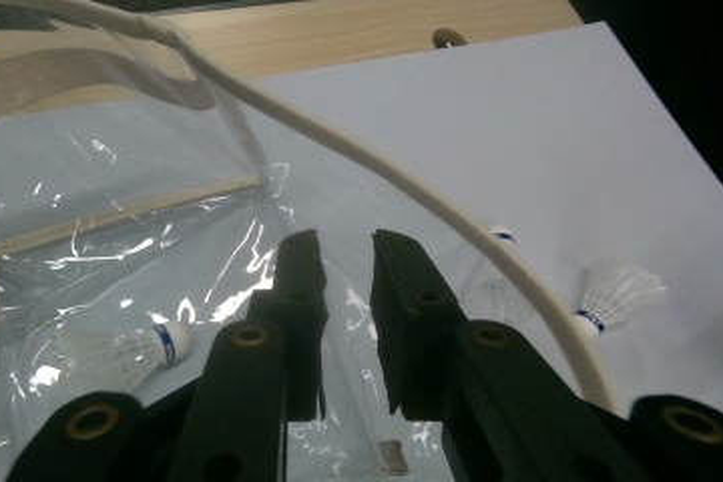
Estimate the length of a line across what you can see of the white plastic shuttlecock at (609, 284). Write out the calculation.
Physical size ≈ 5.3 cm
Edges: (597, 262), (628, 318)
Size in the image = √((628 - 597)² + (318 - 262)²) = 64 px
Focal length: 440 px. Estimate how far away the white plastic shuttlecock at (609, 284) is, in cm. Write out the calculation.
Depth = focal length × physical size / size in the image = 440 × 5.3 / 64 = 36.4 cm
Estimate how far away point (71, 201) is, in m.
0.31
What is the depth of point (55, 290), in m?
0.29
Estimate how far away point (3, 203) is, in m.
0.29
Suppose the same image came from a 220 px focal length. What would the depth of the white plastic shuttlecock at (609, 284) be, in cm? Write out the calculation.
Depth = focal length × physical size / size in the image = 220 × 5.3 / 64 = 18.2 cm
